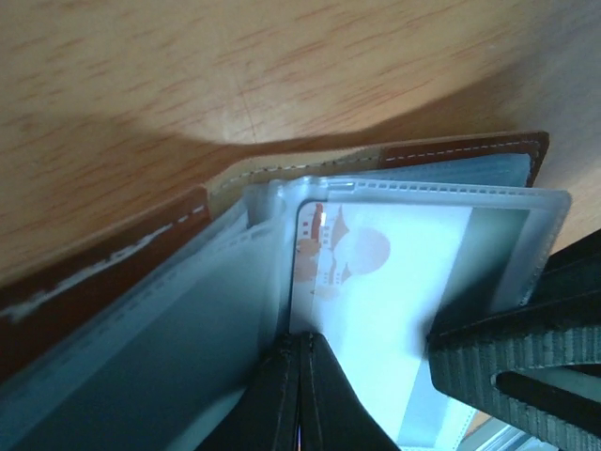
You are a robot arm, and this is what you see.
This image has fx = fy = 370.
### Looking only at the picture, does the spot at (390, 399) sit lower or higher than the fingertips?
lower

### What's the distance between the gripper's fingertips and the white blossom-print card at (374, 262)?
3.2 centimeters

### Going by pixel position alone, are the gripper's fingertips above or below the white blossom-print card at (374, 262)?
below

